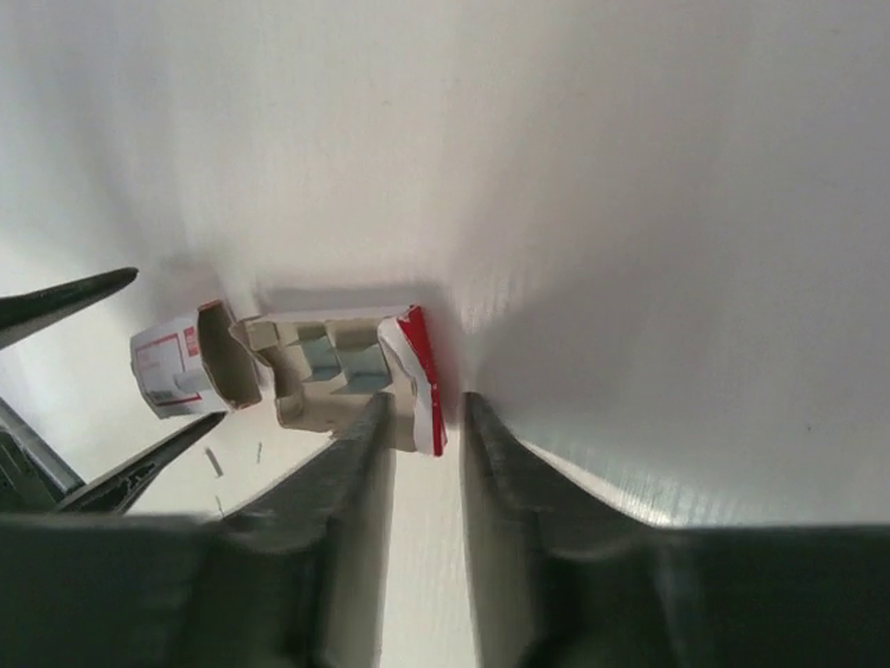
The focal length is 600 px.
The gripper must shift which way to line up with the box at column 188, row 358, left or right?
Left for the box at column 188, row 358.
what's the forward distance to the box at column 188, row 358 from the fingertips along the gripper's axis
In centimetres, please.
Roughly 4.7 cm.
